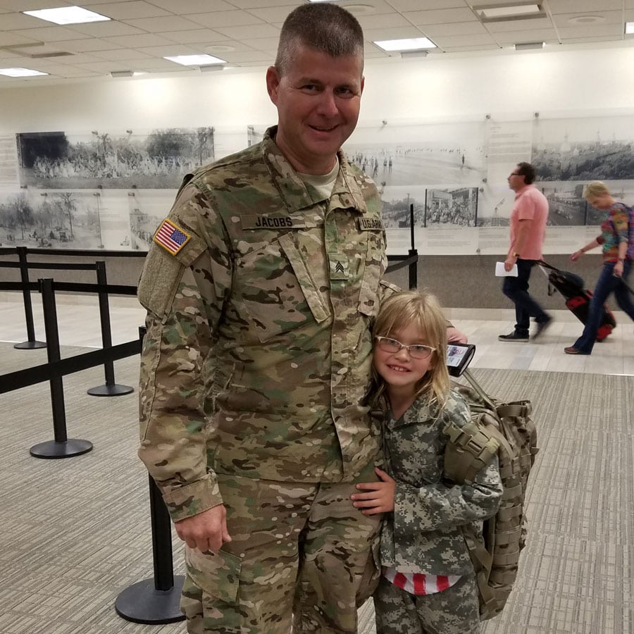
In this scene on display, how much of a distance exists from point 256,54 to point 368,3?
2.68 m

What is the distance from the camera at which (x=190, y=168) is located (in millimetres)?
10812

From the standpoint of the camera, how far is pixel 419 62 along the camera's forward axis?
369 inches

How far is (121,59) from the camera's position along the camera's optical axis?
9211 millimetres

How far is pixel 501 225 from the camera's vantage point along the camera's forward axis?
30.6 ft

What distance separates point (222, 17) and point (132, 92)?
4.35 meters

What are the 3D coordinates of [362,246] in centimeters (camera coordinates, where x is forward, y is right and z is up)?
(176, 12, 18)

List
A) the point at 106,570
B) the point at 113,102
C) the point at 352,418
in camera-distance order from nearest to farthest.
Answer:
the point at 352,418 → the point at 106,570 → the point at 113,102

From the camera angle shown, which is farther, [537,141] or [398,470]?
[537,141]

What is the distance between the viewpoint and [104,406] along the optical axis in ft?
18.4

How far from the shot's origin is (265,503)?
1.66 metres

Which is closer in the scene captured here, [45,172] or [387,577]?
[387,577]

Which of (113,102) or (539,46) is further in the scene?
(113,102)

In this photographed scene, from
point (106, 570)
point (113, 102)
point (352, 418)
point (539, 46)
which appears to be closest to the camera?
point (352, 418)

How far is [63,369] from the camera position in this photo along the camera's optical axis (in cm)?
305

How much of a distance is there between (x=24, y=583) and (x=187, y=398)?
208 centimetres

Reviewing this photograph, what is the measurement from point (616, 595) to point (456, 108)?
7.65 meters

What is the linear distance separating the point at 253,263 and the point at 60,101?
36.7ft

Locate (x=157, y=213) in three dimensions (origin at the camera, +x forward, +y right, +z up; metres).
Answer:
(11.07, -2.56, 1.65)

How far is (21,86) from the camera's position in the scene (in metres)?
11.5

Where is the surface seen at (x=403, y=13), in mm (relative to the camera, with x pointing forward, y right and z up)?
(6914, 870, 3040)

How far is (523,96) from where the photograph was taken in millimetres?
9070

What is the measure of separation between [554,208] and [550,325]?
153 cm
